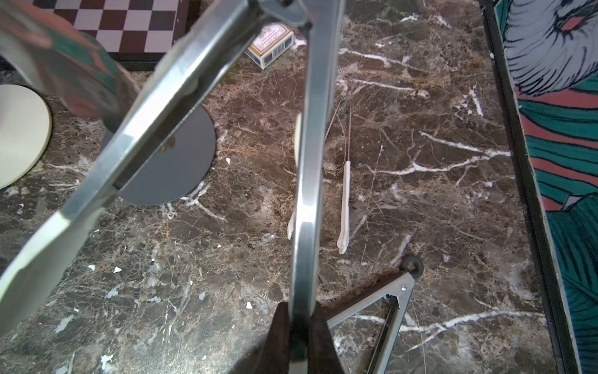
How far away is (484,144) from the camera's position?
27.4cm

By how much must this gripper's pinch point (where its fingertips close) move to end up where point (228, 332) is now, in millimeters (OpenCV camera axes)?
(-71, 86, 123)

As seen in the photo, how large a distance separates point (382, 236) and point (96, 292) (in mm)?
321

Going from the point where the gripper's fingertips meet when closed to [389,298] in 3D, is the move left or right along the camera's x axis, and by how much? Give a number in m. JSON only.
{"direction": "right", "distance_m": 0.099}

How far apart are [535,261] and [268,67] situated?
1.310ft

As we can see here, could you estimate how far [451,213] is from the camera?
0.827 feet

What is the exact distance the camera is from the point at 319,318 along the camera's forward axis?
7.9cm

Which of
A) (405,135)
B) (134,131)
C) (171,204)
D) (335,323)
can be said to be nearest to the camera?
(134,131)

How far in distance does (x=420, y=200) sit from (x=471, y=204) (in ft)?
0.20

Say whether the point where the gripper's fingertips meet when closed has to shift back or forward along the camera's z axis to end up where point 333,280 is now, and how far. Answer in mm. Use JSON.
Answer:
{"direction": "forward", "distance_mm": 137}

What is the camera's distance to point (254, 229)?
9.58 inches

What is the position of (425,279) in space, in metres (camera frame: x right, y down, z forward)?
(0.145, 0.090, 0.234)

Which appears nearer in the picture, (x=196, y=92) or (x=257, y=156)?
(x=196, y=92)

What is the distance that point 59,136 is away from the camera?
26.6cm

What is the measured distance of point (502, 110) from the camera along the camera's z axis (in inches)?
11.32

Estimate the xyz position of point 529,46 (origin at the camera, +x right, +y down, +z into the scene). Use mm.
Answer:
(375, -218, 336)

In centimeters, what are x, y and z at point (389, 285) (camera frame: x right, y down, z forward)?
(9.6, 8.9, 21.5)

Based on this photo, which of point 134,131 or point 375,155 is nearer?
point 134,131

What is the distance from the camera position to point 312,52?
63mm

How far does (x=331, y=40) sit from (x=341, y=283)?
22.0 centimetres

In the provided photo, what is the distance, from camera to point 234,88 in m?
0.29

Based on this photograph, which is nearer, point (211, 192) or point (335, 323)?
point (335, 323)

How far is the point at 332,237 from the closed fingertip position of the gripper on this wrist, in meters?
0.15

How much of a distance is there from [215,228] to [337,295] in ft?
0.50

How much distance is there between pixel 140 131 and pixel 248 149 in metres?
0.19

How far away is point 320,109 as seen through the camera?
0.213ft

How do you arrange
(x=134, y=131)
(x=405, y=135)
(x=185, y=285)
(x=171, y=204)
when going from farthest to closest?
(x=405, y=135) > (x=171, y=204) > (x=185, y=285) > (x=134, y=131)
